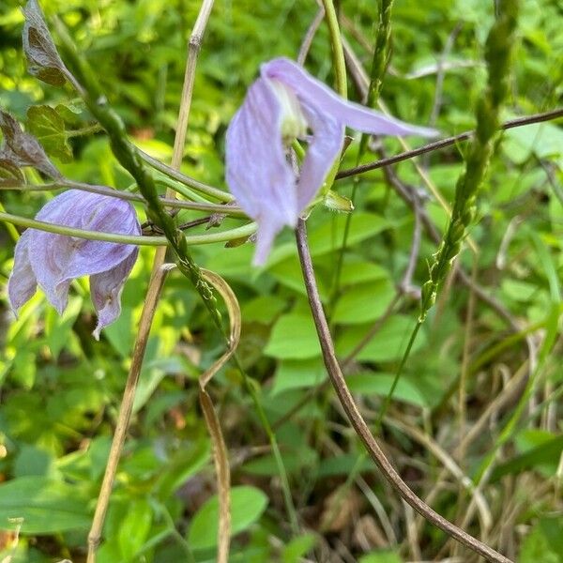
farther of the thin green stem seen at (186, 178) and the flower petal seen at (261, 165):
thin green stem
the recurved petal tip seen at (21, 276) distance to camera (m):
0.201
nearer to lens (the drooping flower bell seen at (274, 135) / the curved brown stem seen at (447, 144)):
drooping flower bell
